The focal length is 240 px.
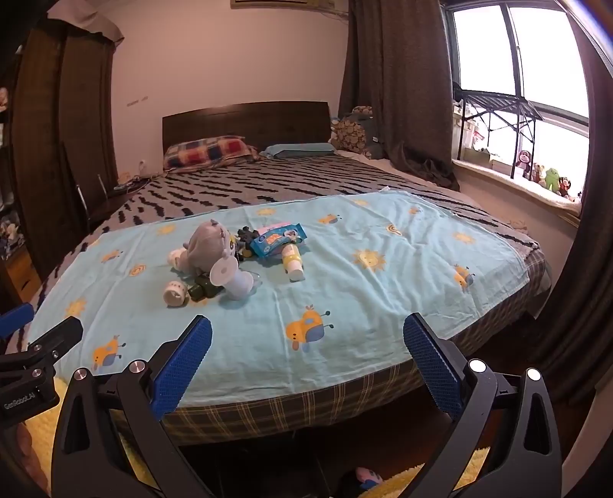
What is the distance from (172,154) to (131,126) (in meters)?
0.751

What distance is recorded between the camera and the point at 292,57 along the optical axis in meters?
1.576

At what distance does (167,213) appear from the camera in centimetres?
71.8

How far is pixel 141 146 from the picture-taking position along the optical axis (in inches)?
60.89

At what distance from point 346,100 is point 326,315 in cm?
217.2

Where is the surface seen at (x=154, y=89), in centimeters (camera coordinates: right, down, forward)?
(-131.1, -140.6, 135.1)

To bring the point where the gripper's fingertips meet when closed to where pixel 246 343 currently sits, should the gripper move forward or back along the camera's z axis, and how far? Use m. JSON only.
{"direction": "forward", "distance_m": 0.130}

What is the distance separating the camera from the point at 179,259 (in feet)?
1.182

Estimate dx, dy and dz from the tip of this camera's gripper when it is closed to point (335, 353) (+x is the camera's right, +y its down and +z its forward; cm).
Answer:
(3.4, 8.4, 13.2)

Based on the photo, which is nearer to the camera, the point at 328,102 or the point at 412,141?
the point at 412,141

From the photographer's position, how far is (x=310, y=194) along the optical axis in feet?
2.569

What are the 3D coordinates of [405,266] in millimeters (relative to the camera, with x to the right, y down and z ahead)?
(169, 24, 377)

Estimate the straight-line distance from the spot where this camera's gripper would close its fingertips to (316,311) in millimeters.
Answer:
172

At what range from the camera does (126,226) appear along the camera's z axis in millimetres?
621

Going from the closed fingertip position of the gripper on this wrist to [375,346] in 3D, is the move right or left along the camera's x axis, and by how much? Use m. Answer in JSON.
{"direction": "right", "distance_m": 0.086}

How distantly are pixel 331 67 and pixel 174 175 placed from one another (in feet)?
5.508

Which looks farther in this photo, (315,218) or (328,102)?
(328,102)

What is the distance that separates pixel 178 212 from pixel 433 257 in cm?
75.8

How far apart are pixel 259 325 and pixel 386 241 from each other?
30.2 centimetres

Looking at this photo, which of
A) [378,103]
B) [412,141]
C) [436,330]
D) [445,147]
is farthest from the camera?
[378,103]

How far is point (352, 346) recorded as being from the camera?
267mm

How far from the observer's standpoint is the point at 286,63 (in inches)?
62.70

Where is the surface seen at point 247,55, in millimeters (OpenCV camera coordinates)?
(-508, -1702, 1469)

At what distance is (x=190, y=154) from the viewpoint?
1.383m

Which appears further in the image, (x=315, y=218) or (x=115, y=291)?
(x=315, y=218)

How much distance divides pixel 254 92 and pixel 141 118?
3.404 ft

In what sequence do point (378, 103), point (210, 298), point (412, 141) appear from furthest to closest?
point (378, 103)
point (412, 141)
point (210, 298)
